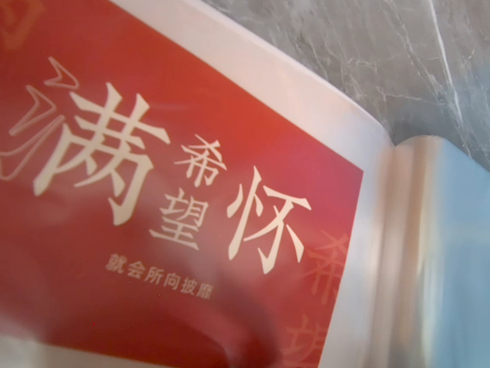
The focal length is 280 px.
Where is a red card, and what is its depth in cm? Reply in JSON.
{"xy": [107, 208], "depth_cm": 8.8}
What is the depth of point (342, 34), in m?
0.155
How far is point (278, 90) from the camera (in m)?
0.128
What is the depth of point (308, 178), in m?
0.127
